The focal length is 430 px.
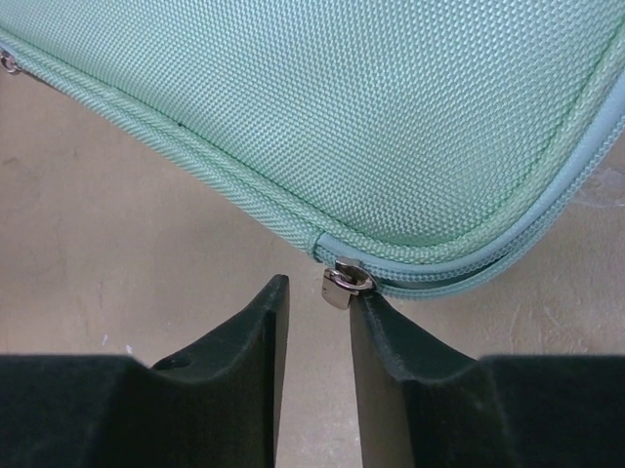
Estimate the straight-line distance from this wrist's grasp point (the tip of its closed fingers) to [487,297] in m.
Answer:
0.085

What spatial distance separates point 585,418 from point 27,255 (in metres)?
0.361

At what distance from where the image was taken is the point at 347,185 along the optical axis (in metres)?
0.116

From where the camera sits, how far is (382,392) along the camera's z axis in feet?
0.228

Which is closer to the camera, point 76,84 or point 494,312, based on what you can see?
point 76,84

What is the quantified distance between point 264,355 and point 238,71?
0.274 feet

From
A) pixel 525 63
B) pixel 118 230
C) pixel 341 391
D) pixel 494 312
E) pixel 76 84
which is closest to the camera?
pixel 525 63

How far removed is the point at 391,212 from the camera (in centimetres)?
11.2

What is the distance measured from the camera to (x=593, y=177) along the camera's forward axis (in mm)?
170

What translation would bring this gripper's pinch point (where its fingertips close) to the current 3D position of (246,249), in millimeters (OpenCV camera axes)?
(-39, -9, 87)

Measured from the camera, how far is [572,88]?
0.305 feet

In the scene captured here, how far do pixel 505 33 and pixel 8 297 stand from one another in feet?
1.197

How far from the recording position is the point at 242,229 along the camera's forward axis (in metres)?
0.237

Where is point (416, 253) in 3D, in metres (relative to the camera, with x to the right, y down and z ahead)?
(0.027, 0.005, 0.109)

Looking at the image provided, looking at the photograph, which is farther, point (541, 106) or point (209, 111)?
point (209, 111)

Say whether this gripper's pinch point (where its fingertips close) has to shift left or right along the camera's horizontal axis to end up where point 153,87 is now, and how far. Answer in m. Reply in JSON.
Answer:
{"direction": "left", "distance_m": 0.054}

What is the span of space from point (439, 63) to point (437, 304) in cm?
12.1

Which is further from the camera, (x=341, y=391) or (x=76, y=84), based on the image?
(x=341, y=391)

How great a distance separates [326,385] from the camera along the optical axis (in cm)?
21.7

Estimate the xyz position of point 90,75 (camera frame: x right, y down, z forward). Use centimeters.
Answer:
(-8.1, -5.8, 15.6)

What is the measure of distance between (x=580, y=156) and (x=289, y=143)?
0.073 meters

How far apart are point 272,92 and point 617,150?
0.463 feet

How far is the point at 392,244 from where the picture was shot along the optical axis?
0.113 m

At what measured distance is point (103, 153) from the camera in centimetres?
28.0

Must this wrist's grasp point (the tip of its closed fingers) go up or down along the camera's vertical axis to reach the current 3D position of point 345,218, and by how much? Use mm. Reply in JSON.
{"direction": "up", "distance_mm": 22}

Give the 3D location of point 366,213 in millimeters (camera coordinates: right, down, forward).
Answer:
(15, -6, 114)

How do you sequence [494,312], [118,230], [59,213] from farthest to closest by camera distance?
[59,213], [118,230], [494,312]
